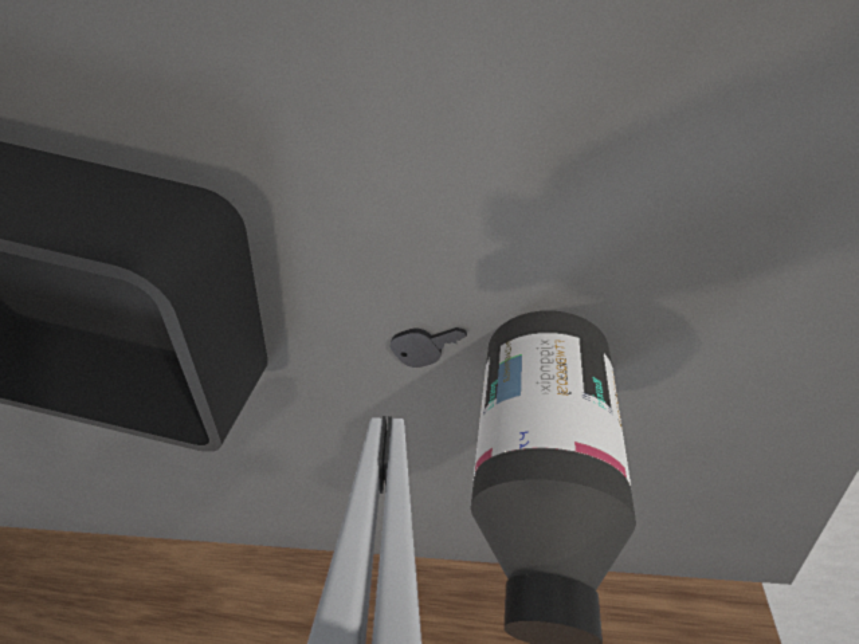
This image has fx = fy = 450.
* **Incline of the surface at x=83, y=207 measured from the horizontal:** 90°
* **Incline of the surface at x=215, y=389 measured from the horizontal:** 90°
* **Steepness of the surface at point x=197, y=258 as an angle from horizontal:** 90°
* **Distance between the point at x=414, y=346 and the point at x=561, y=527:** 11.7 centimeters
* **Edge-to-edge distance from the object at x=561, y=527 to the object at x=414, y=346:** 1.2 centimeters
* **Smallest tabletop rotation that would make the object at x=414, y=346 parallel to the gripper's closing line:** 34°
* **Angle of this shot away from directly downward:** 45°
